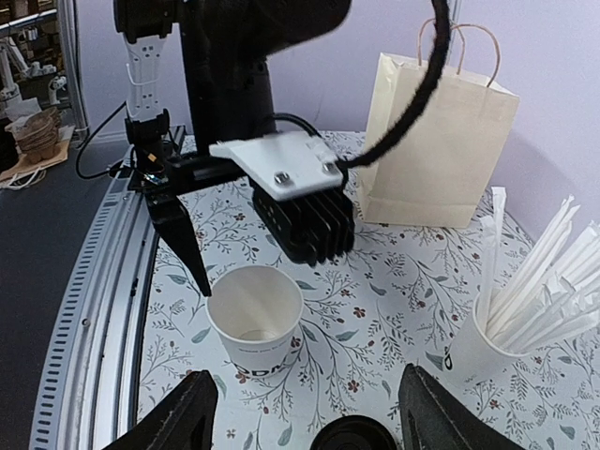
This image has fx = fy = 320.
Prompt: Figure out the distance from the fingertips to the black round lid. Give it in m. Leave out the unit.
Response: 0.239

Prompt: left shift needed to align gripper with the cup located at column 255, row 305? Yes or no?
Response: yes

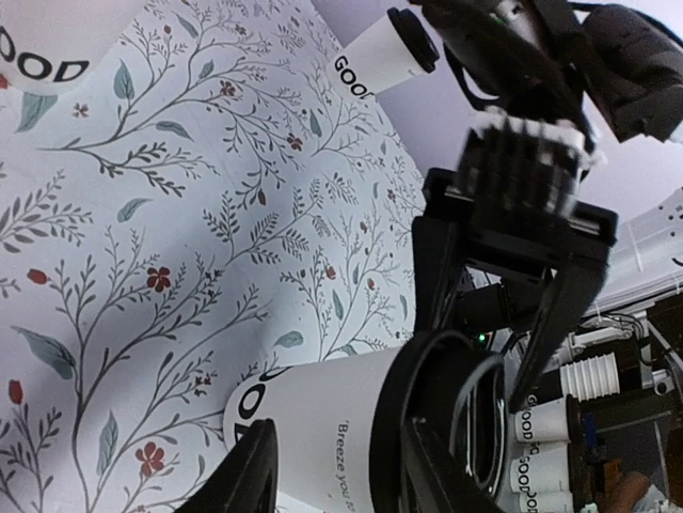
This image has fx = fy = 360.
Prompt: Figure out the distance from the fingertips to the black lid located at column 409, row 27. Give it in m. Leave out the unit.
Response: 0.383

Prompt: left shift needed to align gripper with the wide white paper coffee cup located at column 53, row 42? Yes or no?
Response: yes

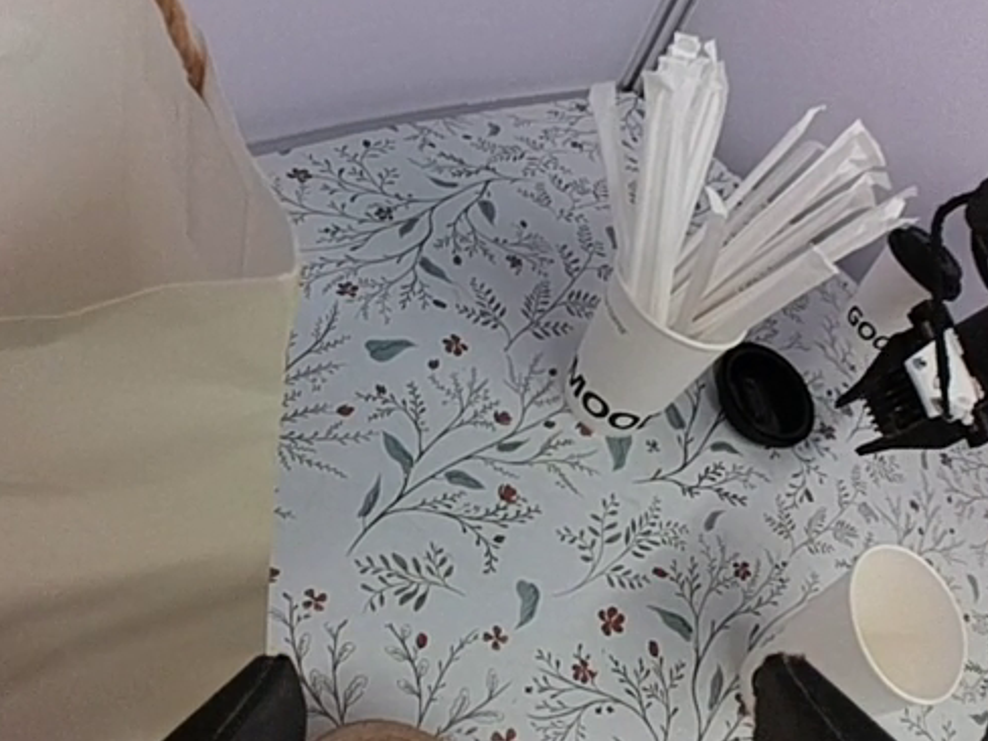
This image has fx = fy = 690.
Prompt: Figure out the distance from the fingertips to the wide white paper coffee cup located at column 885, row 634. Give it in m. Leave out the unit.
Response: 0.321

